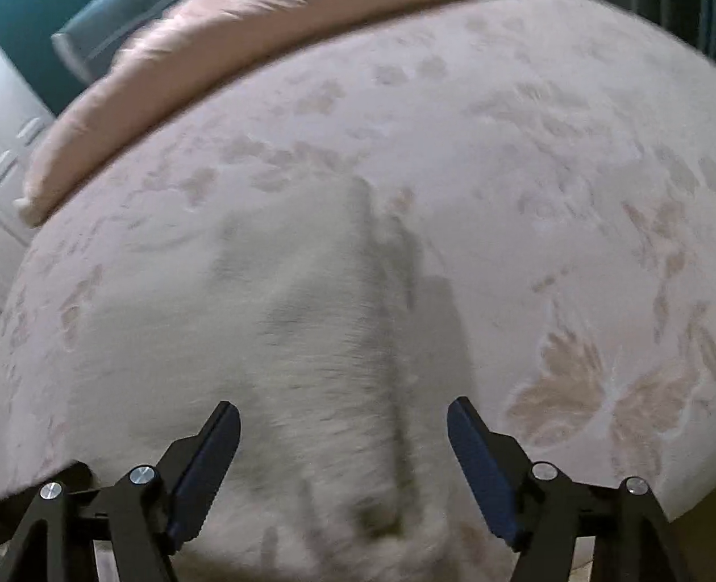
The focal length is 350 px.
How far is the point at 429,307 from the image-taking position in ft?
0.70

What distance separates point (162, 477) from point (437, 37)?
0.66 meters

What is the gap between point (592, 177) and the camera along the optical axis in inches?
8.96

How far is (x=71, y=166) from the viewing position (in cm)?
64.8

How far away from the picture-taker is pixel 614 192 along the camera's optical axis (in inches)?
8.39

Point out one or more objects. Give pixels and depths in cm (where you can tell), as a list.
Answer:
- rolled pink blanket (229, 37): 57.6 cm
- garment (332, 350)
- teal wall (19, 9)

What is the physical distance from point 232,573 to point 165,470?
0.494 ft

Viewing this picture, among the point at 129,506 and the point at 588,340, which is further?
the point at 588,340

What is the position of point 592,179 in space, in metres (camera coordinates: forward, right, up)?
(0.226, 0.190, 0.092)

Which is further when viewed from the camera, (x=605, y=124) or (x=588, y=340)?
(x=605, y=124)

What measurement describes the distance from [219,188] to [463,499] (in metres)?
0.39

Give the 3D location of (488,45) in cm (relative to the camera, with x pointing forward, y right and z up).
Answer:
(41.5, 20.5, 38.0)

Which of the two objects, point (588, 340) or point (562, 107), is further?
point (562, 107)

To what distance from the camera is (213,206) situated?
0.36 metres

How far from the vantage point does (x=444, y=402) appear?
17.9cm

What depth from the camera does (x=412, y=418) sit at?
0.591ft

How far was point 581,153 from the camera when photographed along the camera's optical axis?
24.5cm

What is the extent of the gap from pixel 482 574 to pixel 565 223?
0.734ft
